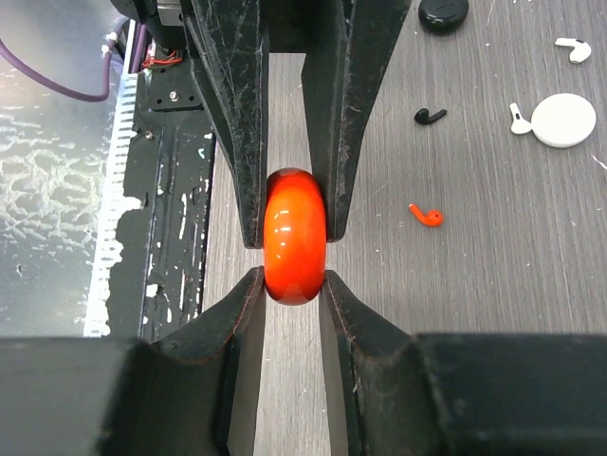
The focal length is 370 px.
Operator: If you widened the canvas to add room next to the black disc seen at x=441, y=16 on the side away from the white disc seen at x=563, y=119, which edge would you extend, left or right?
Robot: left
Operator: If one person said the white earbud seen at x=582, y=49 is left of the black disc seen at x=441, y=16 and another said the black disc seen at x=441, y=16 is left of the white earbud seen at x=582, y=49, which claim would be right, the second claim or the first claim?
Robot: the second claim
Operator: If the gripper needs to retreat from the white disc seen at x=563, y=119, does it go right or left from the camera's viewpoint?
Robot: left
